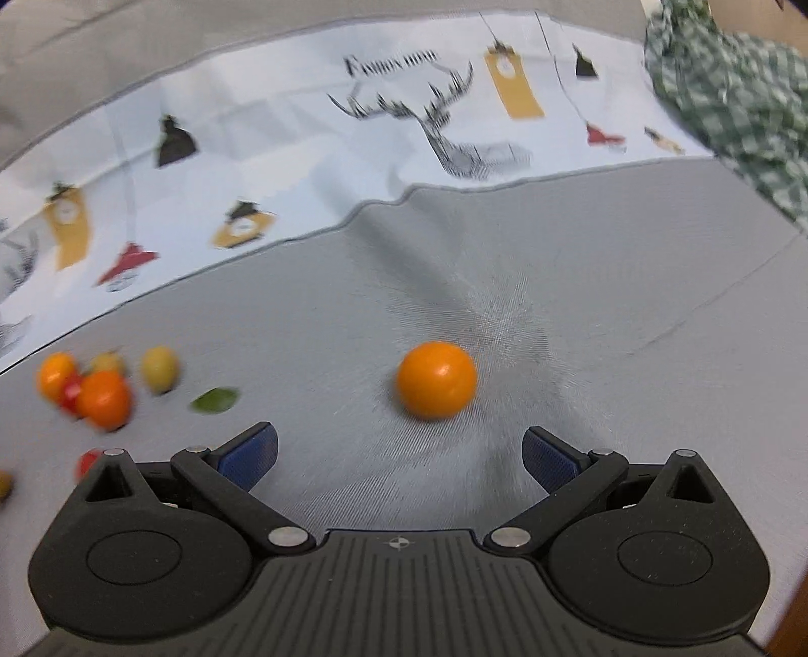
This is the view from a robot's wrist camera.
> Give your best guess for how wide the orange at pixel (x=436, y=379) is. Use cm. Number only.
3.8
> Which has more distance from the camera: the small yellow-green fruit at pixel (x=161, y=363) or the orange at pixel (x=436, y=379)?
small yellow-green fruit
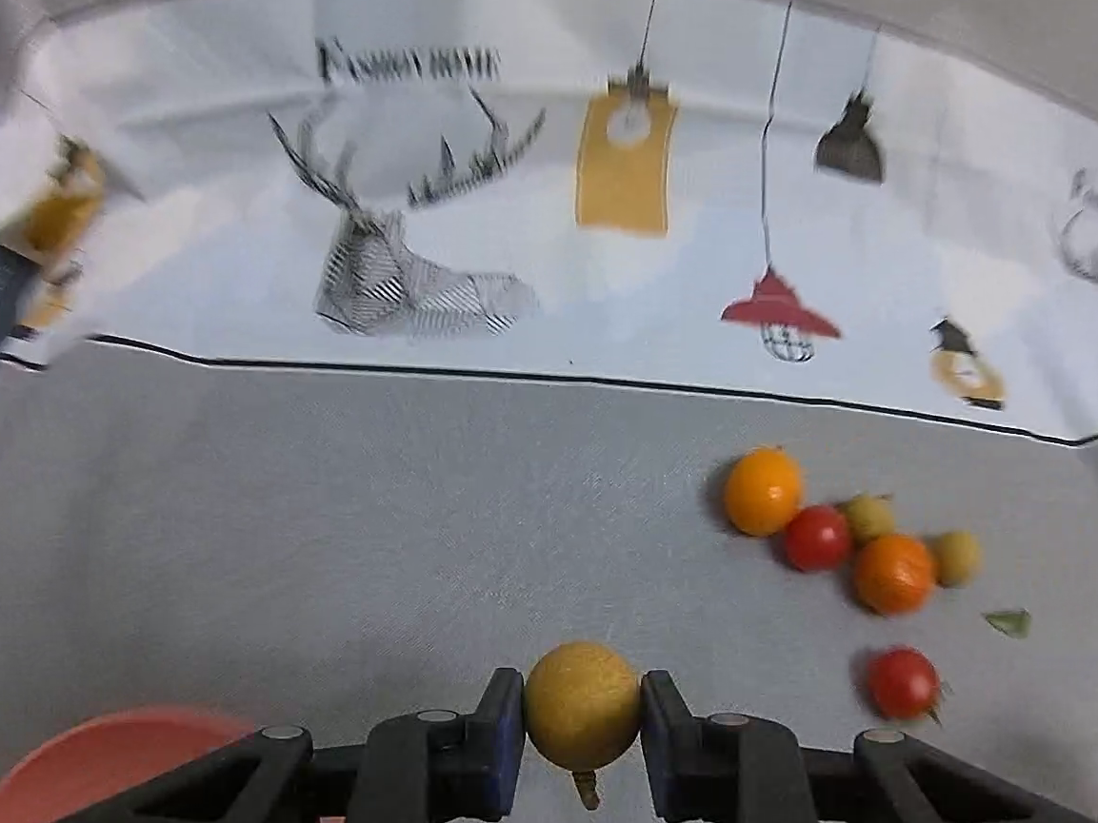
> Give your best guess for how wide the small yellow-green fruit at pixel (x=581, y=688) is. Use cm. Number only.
2.3
